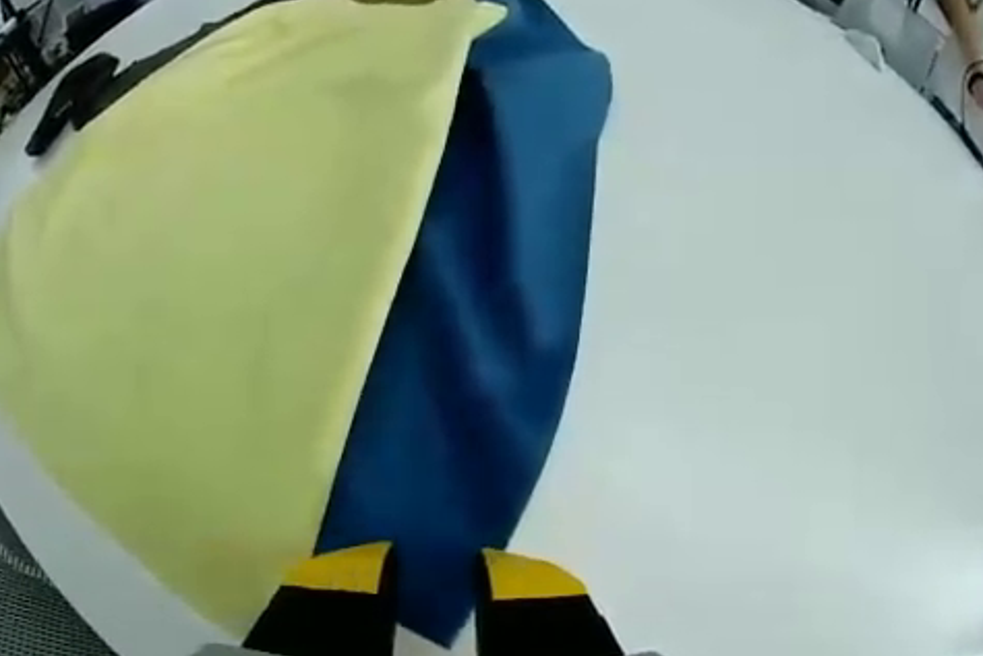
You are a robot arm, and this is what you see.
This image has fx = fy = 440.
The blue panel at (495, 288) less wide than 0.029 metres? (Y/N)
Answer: N.
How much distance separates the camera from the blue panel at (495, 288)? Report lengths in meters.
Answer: 0.145 metres.
